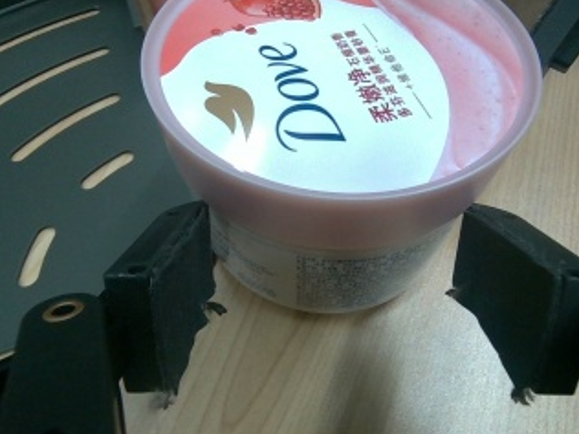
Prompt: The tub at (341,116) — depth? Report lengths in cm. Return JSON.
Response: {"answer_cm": 8}

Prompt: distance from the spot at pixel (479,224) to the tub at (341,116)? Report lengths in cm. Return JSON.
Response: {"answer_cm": 4}

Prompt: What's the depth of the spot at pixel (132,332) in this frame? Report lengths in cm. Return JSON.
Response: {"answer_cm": 7}

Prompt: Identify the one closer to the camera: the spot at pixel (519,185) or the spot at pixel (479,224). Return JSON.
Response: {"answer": "spot at pixel (479,224)"}

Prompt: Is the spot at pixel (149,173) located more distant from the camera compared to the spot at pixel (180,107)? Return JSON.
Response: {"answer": true}

